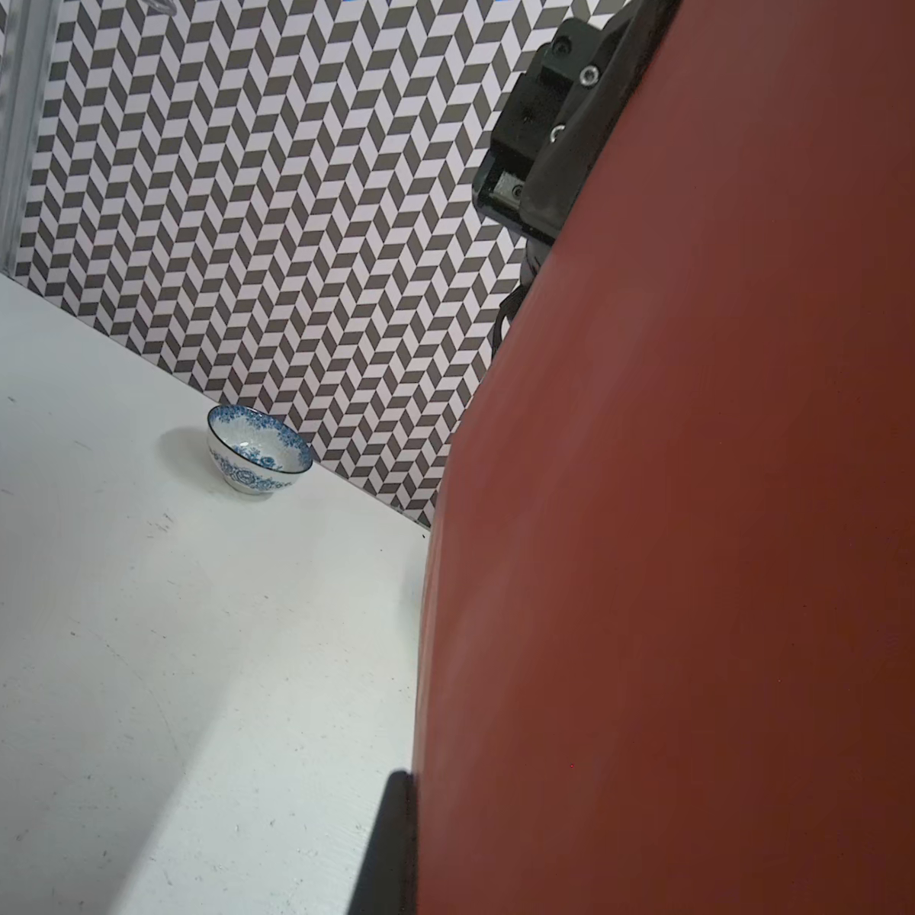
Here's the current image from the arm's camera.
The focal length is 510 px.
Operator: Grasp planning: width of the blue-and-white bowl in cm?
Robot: 12.1 centimetres.
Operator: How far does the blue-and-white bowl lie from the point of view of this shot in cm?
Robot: 52.6 centimetres.
